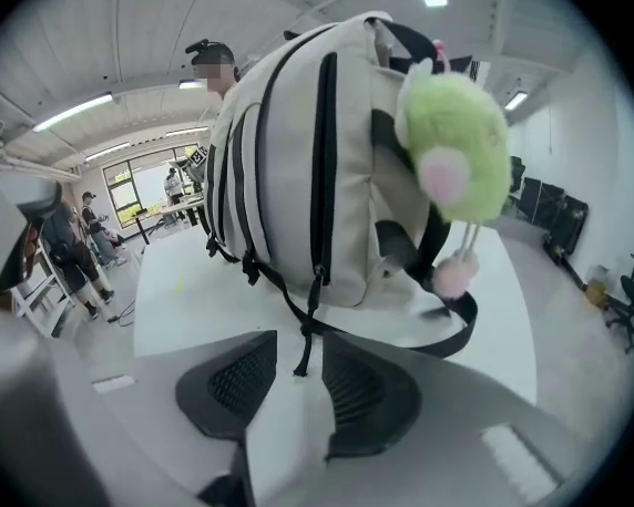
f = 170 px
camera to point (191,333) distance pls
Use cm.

That's 13.8 centimeters.

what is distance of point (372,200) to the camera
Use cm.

Point (372,200) sits about 11.0 centimeters away.

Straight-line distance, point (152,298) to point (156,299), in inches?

It comes to 0.6 inches.

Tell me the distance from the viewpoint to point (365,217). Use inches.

I'd estimate 4.5 inches.

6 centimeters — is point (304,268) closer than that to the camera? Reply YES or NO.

NO

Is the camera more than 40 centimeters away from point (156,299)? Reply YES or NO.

NO

